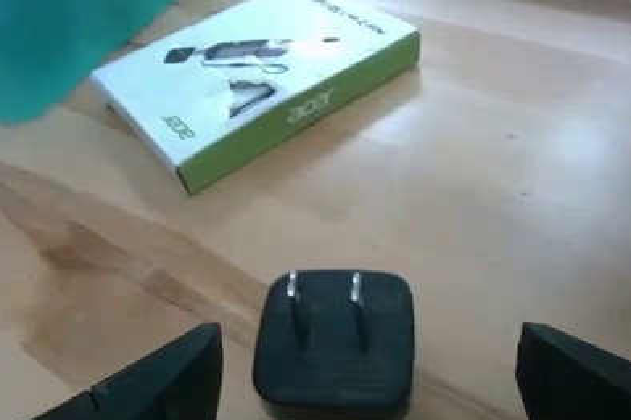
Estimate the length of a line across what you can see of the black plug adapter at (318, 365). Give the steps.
Actual size ~ 3.1 cm
Edge pixels: (253, 361), (412, 371)
Size in pixels = sqrt((412 - 253)**2 + (371 - 361)**2) = 159 px
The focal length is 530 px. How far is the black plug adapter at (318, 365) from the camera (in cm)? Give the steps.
Depth = focal length * actual size / size in pixels = 530 * 3.1 / 159 = 10.3 cm
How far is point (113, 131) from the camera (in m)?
0.22
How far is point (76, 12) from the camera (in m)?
0.23
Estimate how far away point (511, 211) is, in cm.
16.5
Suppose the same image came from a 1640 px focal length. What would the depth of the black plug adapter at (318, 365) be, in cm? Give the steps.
Depth = focal length * actual size / size in pixels = 1640 * 3.1 / 159 = 32.0 cm
